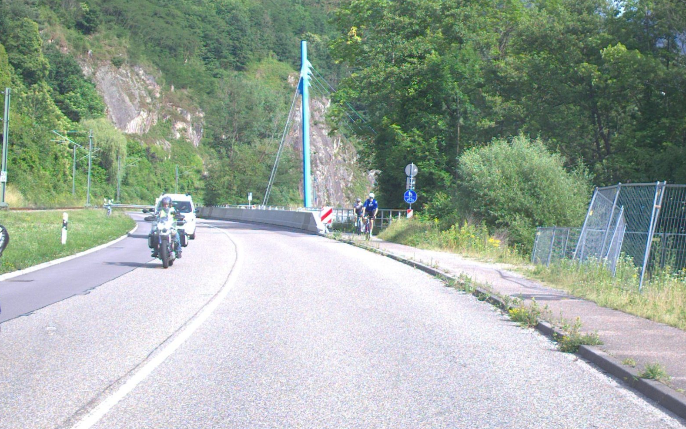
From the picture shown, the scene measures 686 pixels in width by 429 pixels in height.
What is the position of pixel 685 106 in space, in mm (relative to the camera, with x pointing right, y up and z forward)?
(14473, 4521, 62808)

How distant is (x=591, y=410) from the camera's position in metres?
11.0

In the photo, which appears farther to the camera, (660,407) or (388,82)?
(388,82)

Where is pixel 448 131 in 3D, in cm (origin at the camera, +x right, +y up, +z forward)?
(505, 392, 7108)

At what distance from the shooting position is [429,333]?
17.6 metres

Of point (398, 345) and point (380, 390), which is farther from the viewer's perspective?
point (398, 345)

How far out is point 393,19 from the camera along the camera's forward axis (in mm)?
74759

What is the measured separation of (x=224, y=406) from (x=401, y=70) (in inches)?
2405

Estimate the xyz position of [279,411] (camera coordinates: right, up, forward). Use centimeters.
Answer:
(-47, -144, 1096)

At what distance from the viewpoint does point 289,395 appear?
11.9m

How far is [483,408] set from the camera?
11200 millimetres

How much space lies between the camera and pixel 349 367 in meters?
14.0

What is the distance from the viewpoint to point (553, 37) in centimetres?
6810

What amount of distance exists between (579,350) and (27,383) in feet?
19.0

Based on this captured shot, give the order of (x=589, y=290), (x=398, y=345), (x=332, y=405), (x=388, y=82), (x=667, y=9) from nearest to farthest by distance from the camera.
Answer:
(x=332, y=405)
(x=398, y=345)
(x=589, y=290)
(x=667, y=9)
(x=388, y=82)

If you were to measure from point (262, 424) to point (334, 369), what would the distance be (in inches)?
137

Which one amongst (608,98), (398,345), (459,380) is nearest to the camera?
(459,380)

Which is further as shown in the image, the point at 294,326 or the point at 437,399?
the point at 294,326

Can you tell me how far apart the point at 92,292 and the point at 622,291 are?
8680 mm

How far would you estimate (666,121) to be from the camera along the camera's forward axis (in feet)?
207

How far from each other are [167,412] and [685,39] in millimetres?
58041

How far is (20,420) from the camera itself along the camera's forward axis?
34.2 ft

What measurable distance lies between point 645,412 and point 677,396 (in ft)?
1.18
